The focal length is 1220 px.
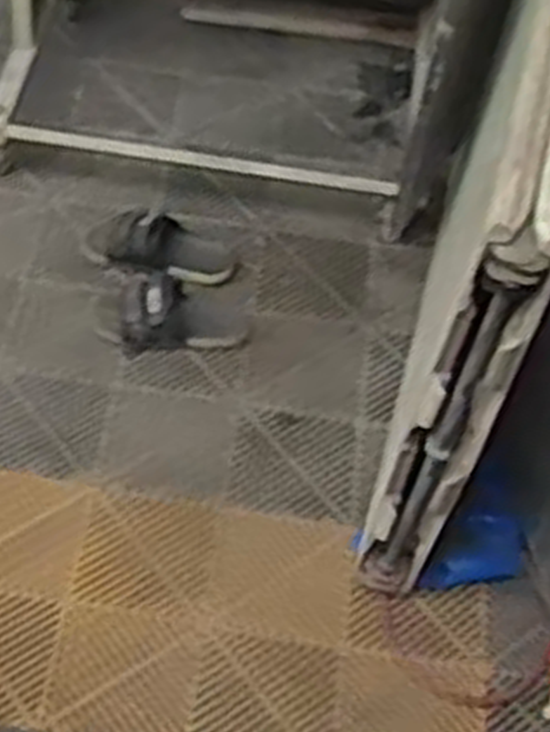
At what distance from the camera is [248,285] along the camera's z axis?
1.98 m

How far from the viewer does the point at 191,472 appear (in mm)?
1765

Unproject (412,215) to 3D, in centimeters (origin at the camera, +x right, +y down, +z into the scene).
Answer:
(21.0, -23.2, 193.5)

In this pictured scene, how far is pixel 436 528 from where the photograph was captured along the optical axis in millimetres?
1531

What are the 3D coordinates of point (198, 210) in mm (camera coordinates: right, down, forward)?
(-125, -252, 1996)

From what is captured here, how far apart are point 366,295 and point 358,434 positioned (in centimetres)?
24.9

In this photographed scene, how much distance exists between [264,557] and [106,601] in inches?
8.93

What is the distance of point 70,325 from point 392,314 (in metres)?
0.50

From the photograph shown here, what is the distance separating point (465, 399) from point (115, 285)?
78.1cm

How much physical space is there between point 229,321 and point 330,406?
217mm

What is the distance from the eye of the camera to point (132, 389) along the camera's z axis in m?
1.83

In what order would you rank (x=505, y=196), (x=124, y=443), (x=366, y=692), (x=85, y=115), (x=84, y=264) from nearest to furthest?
1. (x=505, y=196)
2. (x=366, y=692)
3. (x=124, y=443)
4. (x=84, y=264)
5. (x=85, y=115)

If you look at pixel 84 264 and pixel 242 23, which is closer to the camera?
pixel 84 264

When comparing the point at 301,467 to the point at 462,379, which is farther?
the point at 301,467

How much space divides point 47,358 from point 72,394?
0.08 meters

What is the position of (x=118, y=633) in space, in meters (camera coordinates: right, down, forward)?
(-0.207, 0.356, 1.604)

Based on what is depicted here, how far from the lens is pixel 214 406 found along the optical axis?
1840 mm

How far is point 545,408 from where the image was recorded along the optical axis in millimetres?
1583

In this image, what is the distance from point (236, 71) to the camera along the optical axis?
7.537ft

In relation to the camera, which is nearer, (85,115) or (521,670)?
(521,670)

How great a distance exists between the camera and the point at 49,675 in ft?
5.12

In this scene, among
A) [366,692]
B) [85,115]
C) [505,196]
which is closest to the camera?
[505,196]

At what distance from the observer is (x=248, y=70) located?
229.5cm
